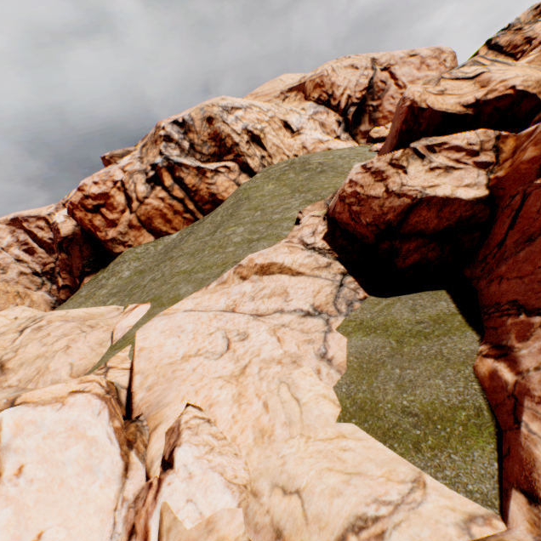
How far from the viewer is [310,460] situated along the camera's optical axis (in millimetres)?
5199

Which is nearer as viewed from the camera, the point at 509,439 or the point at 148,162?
the point at 509,439

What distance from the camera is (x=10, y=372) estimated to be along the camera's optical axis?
12287mm

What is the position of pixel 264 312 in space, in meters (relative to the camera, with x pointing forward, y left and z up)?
(10.46, 0.22, -1.62)

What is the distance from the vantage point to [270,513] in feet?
15.2

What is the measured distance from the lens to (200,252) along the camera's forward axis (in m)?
21.2

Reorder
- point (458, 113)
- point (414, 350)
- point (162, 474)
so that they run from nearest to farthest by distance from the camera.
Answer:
1. point (162, 474)
2. point (414, 350)
3. point (458, 113)

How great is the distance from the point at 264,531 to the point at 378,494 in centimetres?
193

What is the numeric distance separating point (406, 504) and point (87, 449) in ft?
19.0

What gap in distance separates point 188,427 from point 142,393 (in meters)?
2.58

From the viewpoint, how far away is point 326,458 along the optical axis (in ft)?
17.0

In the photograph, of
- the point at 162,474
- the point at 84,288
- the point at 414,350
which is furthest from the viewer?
the point at 84,288

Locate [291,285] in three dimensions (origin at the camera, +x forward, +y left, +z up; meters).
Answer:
(11.13, -0.85, -0.61)

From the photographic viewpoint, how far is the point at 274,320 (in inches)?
396

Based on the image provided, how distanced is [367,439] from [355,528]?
6.19 feet

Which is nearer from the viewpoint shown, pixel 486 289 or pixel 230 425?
pixel 230 425

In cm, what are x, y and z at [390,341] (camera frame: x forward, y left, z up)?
(781, -345, -204)

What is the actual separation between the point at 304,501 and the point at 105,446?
4.08 meters

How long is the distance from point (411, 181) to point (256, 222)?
42.8 ft

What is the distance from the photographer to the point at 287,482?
496 centimetres

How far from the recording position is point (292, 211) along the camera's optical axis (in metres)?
20.8

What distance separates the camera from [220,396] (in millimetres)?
7142

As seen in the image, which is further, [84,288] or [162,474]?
[84,288]
